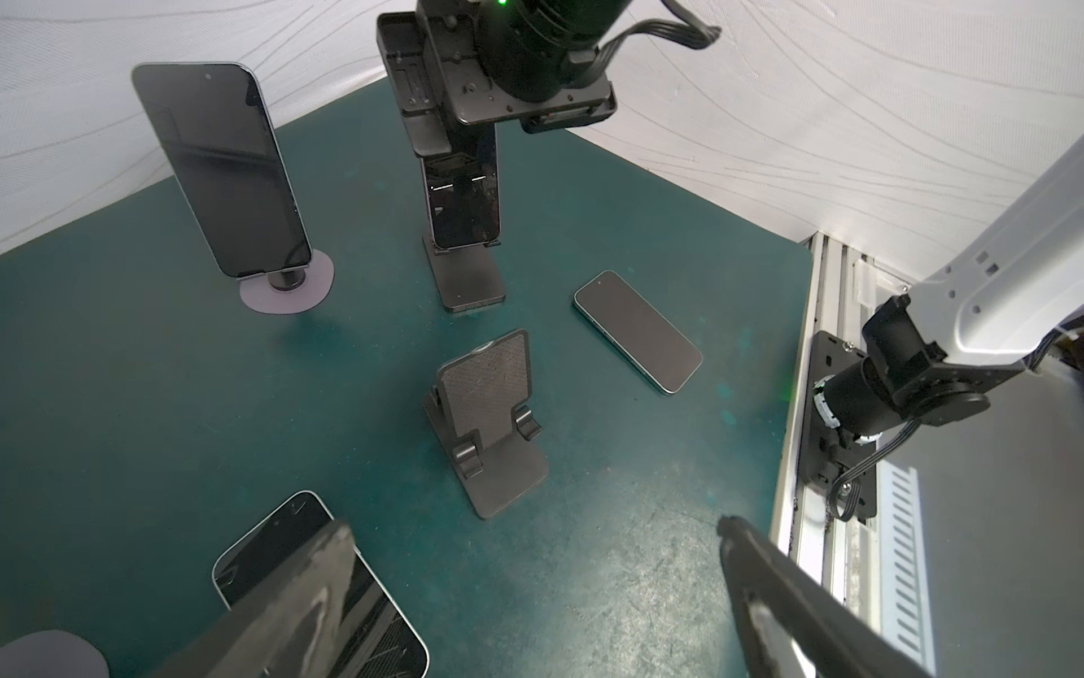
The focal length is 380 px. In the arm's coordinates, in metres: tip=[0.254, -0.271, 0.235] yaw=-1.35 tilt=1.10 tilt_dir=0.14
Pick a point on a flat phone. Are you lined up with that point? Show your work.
Flat phone: at (377, 624)
Going straight down, the gripper lands at: (482, 598)
Offset right in the picture ≈ -0.069 m
Offset up in the picture ≈ -0.013 m
Picture right, in the arm's axes = (cos(yaw), sin(yaw)) = (cos(-1.35), sin(-1.35)) = (0.219, -0.976)
Picture up, in the arm's axes = (-sin(yaw), cos(yaw)) = (0.976, 0.219)
Move = offset right * picture right + offset up * picture up = -0.069 * (0.219, -0.976) + (-0.013) * (0.976, 0.219) = (-0.028, 0.064) m
Goal = tip + move = (0.254, -0.271) + (-0.028, 0.064) = (0.226, -0.207) m
Length of the move = sqrt((-0.028)^2 + 0.064^2) = 0.070 m
Lined up (within 0.02 m)? 0.070 >= 0.02, so no
